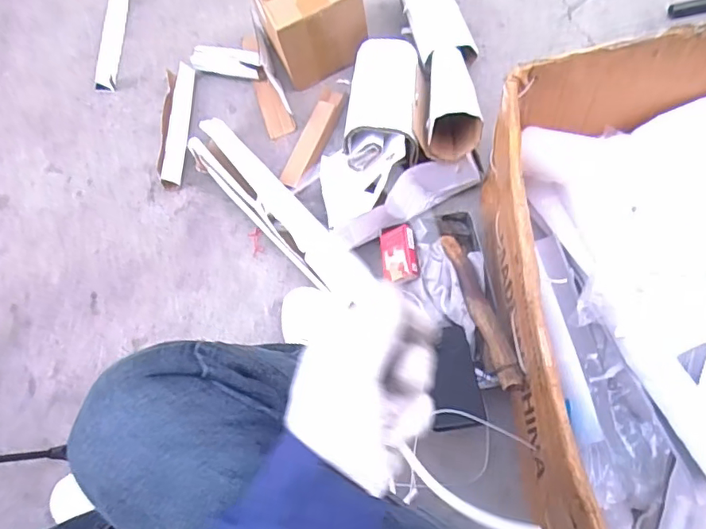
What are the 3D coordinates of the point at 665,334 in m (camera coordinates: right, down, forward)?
(0.365, 0.081, 0.626)

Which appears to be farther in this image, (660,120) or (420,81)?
(420,81)

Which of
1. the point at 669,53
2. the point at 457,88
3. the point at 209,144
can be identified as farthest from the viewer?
the point at 209,144

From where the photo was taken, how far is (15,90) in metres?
1.10

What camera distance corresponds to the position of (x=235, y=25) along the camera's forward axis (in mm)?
1088

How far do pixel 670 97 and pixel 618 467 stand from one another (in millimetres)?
496

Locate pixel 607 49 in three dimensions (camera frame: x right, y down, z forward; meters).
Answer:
(0.309, -0.262, 0.653)

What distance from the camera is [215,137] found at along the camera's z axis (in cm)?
97.8

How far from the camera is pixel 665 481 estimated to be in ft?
1.98

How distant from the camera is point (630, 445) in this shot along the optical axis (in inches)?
25.83

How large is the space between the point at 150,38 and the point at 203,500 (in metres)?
1.00

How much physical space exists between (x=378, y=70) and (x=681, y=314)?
0.60 metres

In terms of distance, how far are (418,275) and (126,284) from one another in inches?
21.16

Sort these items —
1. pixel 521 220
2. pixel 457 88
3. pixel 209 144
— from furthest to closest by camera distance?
pixel 209 144, pixel 457 88, pixel 521 220

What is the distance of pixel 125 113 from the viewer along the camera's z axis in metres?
1.06

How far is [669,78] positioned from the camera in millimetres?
708

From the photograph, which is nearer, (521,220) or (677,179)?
(521,220)

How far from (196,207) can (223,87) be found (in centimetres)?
25.2

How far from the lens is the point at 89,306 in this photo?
952 millimetres

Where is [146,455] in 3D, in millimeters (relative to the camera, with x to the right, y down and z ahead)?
(-136, 126, 353)

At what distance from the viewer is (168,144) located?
3.227ft

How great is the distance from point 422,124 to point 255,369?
546 millimetres
